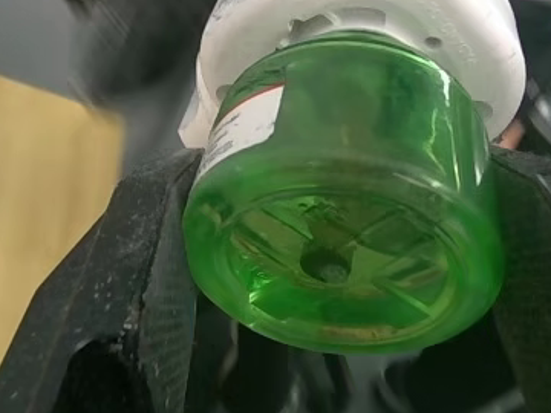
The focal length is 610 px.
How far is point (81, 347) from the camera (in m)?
0.058
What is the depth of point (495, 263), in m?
0.077
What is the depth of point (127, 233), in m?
0.070
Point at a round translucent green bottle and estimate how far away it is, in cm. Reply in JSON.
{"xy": [340, 224], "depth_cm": 7.6}
